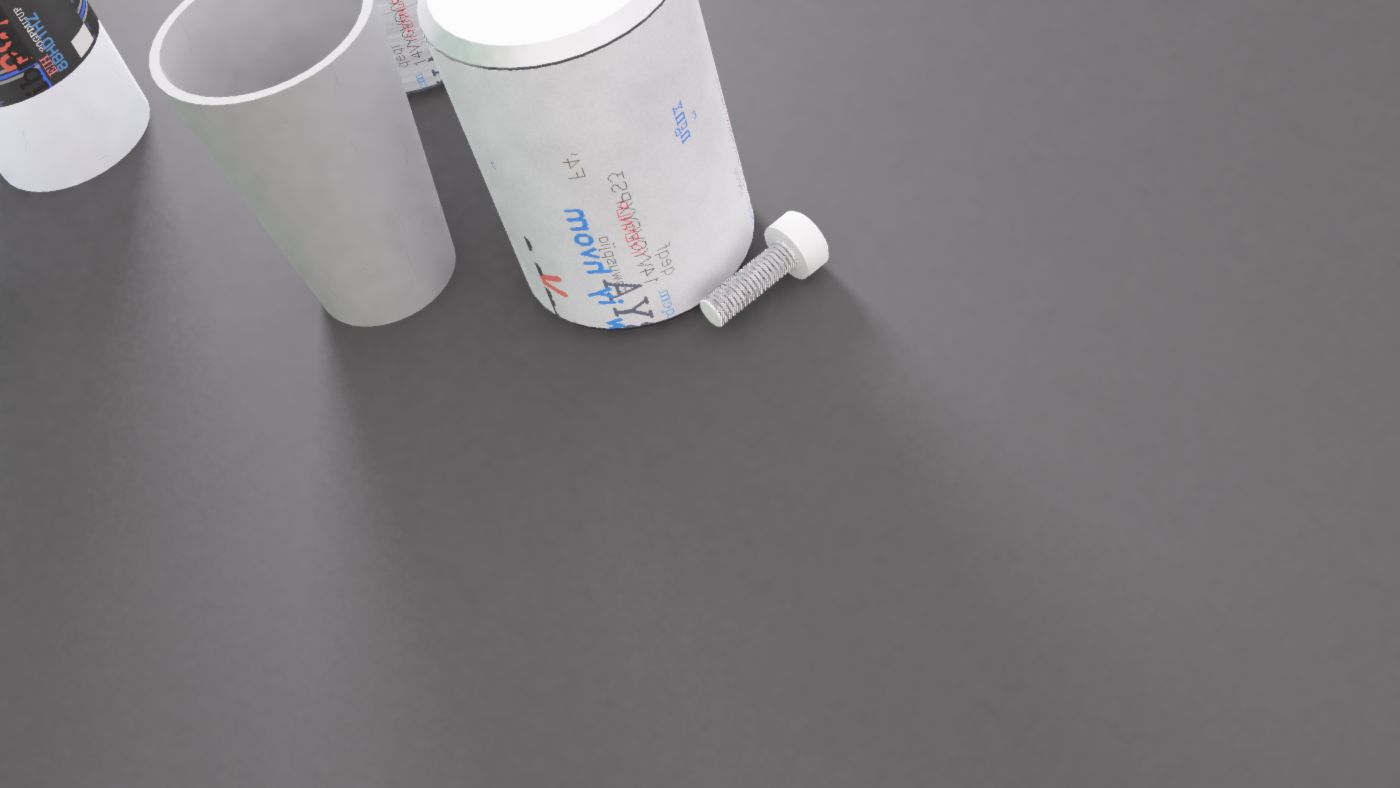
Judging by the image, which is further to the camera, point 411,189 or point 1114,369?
point 411,189

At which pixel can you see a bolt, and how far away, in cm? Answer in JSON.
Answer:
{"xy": [780, 258], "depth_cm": 49.1}

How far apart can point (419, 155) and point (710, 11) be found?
14.4 centimetres

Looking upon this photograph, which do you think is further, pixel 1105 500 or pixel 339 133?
pixel 339 133

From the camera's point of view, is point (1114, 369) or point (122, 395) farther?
point (122, 395)

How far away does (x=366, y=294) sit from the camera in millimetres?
515

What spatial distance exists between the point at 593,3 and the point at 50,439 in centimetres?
23.5

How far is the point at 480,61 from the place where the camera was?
0.427 m

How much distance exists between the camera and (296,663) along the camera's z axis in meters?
0.451

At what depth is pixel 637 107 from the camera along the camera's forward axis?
0.440m

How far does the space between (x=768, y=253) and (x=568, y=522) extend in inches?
3.98

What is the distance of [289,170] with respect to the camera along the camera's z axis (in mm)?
468

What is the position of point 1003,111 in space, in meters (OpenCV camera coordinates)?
(0.097, -0.090, 0.530)

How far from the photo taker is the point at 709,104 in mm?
464

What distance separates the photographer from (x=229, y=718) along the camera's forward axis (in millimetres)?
444

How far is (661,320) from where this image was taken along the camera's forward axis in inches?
19.56

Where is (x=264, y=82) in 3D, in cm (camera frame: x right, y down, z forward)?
(-13.3, -9.5, 50.8)

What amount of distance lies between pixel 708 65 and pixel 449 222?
0.130 metres
